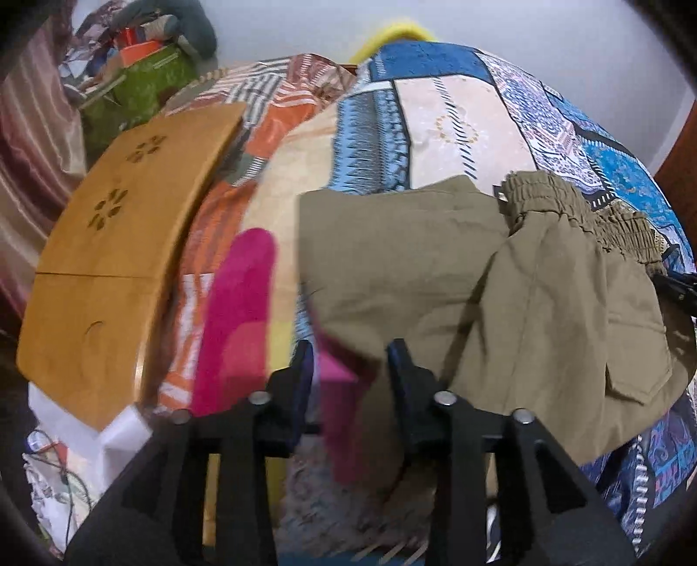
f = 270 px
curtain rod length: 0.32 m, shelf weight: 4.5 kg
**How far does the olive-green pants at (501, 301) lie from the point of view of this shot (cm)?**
12.0

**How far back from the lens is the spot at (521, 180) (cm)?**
15.9

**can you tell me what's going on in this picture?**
a gripper with black fingers is reaching over a bed with a colorful patterned cover, where a piece of clothing is laid out next to a wooden panel with flower-like cutouts.

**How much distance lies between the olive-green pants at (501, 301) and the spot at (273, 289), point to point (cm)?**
13.3

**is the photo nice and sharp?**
not really, it's a bit soft and blurry in places, especially around the gripper.

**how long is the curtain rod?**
the curtain rod is 0.32 m long.

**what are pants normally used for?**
wearing on your legs

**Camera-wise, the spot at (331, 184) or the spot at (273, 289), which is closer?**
spot at (273, 289)

